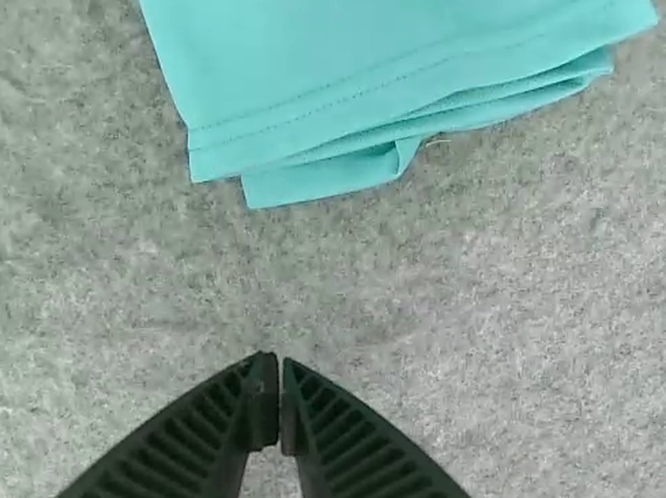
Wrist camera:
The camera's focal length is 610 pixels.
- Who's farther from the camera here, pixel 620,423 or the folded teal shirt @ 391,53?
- Pixel 620,423, by depth.
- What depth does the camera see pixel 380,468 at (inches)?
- 3.9 inches.
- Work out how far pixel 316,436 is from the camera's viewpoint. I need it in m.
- That's 0.108 metres.
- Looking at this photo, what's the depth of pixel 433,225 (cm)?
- Somewhere near 23.6 centimetres.
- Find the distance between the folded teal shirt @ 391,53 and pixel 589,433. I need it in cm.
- Around 18.1 centimetres.
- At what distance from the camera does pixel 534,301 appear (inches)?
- It's about 9.7 inches away.
